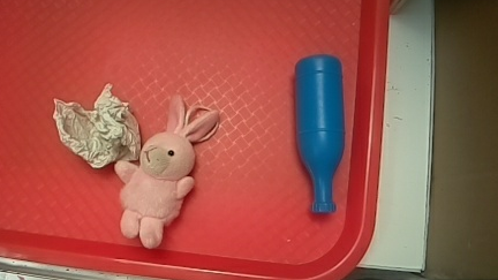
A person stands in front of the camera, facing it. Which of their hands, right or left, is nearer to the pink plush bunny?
Right.

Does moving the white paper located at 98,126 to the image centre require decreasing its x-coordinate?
No.

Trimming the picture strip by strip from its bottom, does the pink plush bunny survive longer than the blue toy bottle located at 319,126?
No.

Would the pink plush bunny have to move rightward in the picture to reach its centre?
Yes.

